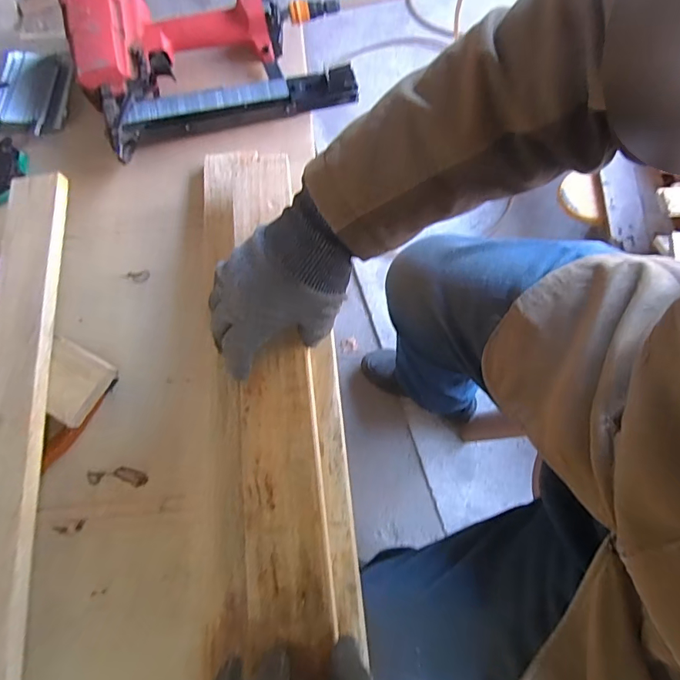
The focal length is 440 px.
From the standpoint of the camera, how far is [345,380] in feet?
3.418

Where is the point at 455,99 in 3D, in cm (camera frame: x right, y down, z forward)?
(7.6, -15.7, 27.7)

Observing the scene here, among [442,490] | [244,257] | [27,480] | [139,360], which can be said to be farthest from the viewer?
[442,490]

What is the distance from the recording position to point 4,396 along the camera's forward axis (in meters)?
0.423

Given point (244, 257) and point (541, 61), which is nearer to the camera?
point (541, 61)

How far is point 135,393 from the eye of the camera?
1.507ft

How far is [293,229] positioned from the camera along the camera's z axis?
1.089 feet

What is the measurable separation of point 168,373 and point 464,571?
0.355m

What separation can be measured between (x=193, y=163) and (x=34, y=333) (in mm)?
251

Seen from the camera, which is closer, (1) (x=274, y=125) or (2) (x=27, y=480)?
(2) (x=27, y=480)

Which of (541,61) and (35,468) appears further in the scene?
(35,468)

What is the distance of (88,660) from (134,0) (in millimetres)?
706

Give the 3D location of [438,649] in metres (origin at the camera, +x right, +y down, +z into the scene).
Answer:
(0.094, 0.290, 0.418)

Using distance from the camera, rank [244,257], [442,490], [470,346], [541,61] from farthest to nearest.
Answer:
[442,490] > [470,346] > [244,257] > [541,61]

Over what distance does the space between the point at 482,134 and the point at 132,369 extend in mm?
393

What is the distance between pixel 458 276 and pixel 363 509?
632 millimetres

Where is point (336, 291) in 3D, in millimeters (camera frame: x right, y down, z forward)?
(-2, -40, 356)

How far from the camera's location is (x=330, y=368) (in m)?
0.429

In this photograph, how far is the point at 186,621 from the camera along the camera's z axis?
0.382 meters

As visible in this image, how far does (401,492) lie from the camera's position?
974mm

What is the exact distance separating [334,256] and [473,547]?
0.333m

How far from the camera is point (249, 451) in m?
0.387

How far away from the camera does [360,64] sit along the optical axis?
140.6 cm
